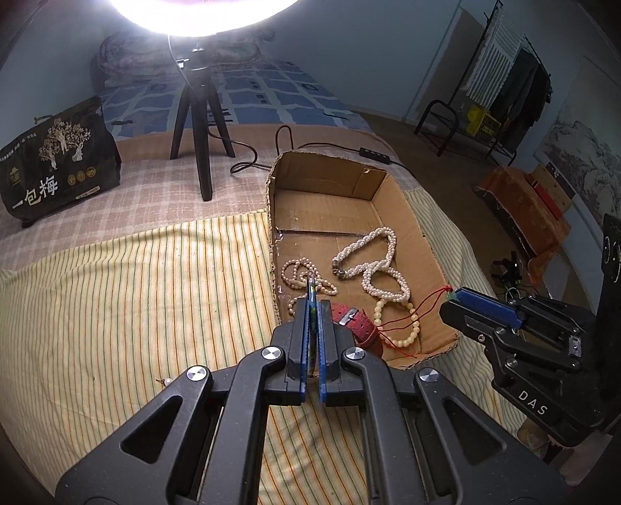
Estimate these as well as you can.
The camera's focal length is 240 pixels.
I'd like the distance from the camera to point (395, 102). (Unit: centimetres)
~164.4 centimeters.
Seen from the camera, which is farther off, the red strap at pixel (358, 324) or the cardboard box at pixel (330, 182)?
The cardboard box.
What's the spatial distance between the red strap at pixel (358, 324) and the cardboard box at pixel (330, 182), in centimetres?
~22.0 centimeters.
Please tell me the depth of the checked cloth at pixel (136, 194) as seen from the camera. (Unit: centimetres)
~26.6 centimeters.
Say whether the tripod at pixel (202, 128) sits closer to the lens than the striped sheet at pixel (136, 291) does.
No.
